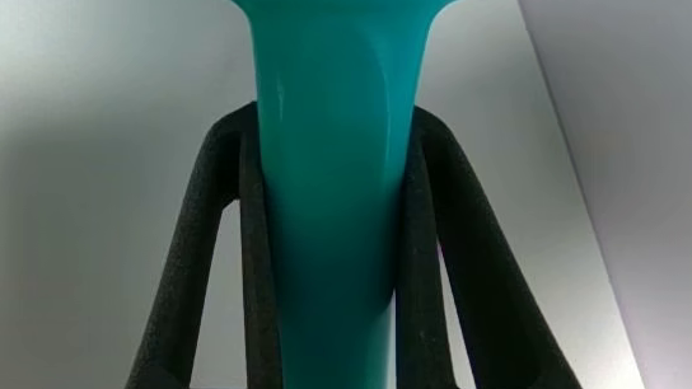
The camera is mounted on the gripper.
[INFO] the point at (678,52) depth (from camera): 0.17 metres
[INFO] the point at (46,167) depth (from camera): 0.15 metres
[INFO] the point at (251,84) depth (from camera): 0.17 metres
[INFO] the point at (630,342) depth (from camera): 0.22 metres
